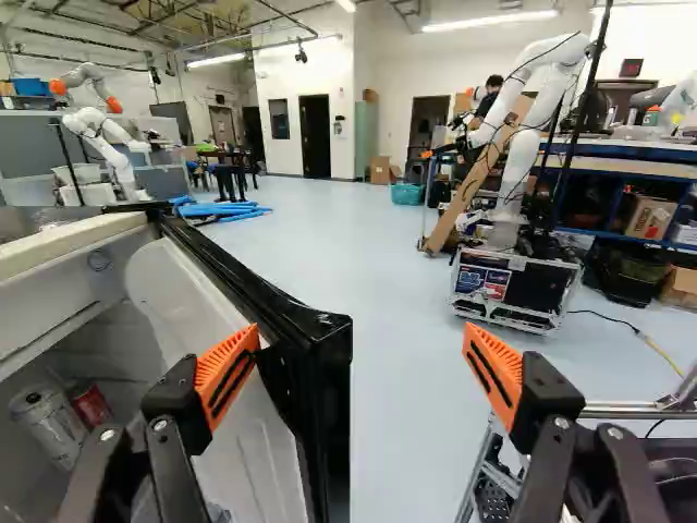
Prompt: From the camera's point of view, which is nearer: pixel (x=212, y=31) or the fridge seen at (x=75, y=242)? Reply in plain English.
Response: In the comparison between pixel (x=212, y=31) and the fridge seen at (x=75, y=242), the closer to the camera is the fridge seen at (x=75, y=242).

Prompt: From where this photo was taken, how far away is the red can seen at (x=92, y=403)? Reply in plain English.
Response: The estimated depth of the red can seen at (x=92, y=403) from the camera is 0.46 m.

Prompt: What depth does the camera see pixel (x=450, y=17) at? Reply in plain English.
Response: The image puts pixel (x=450, y=17) at a depth of 5.32 m.

Prompt: Is pixel (x=525, y=405) less than 0.2 m out from the lens? (yes/no)
Response: Yes

Prompt: Give me the difference in range between pixel (x=330, y=25) and pixel (x=477, y=288), the first being farther. Reply in plain English.
Response: The additional distance from the camera to pixel (x=330, y=25), beyond pixel (x=477, y=288), is 4.34 m.

Prompt: What's the length of the vector from the fridge seen at (x=75, y=242) to pixel (x=525, y=405)? Reply in plain English.
Response: In the real scene, the fridge seen at (x=75, y=242) and pixel (x=525, y=405) are separated by 0.49 m, point to point.

